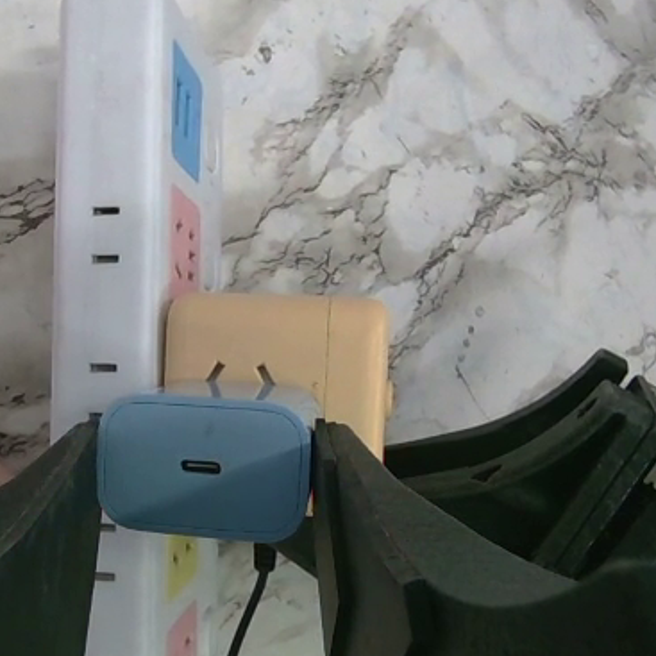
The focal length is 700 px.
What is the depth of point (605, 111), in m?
0.43
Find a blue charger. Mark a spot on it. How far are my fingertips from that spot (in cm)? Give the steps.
Where the fingertips would meet: pixel (213, 440), depth: about 14.9 cm
Blue charger: pixel (197, 467), depth: about 13.9 cm
Forward = object depth - fingertip depth = 13.9 - 14.9 = -1.0 cm
Right of the fingertips: about -0.3 cm
Down from the fingertips: about 0.4 cm
Distance = sqrt(forward^2 + right^2 + down^2) = sqrt((-1.0)^2 + (-0.3)^2 + 0.4^2) = 1.1 cm
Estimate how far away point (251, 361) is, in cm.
17.9
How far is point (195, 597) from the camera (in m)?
0.22
